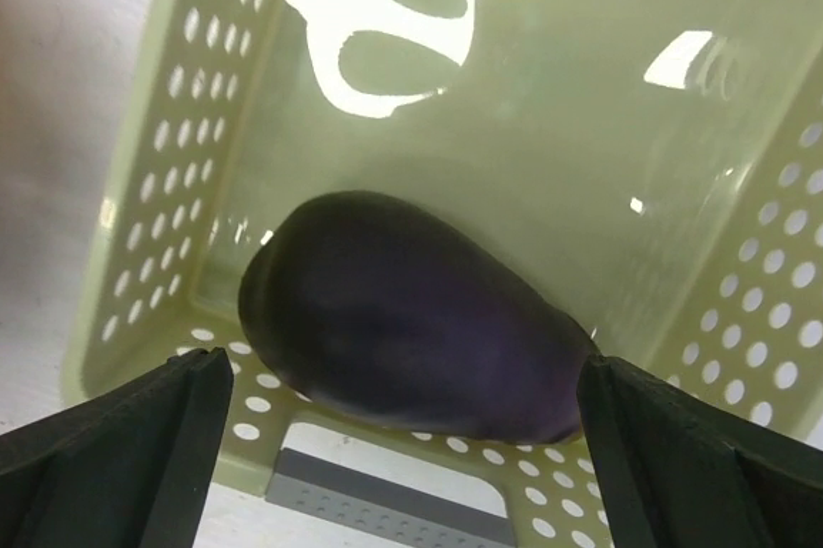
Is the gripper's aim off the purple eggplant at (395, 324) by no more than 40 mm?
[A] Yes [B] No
A

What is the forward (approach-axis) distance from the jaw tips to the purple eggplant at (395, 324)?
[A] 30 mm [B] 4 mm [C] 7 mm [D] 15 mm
A

